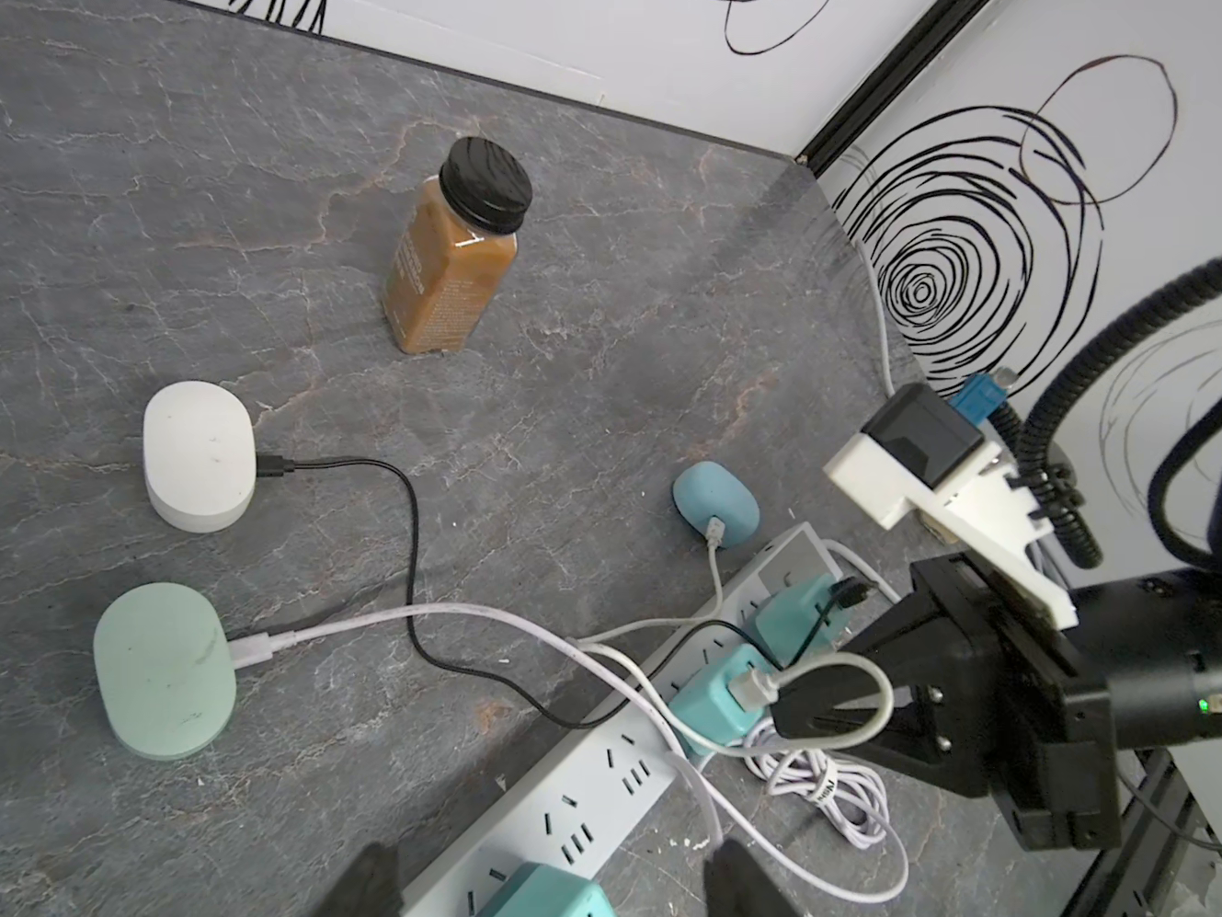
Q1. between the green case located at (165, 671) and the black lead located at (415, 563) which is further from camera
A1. black lead

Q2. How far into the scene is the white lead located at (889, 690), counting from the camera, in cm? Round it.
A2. 25

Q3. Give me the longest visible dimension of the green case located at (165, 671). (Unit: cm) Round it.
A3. 6

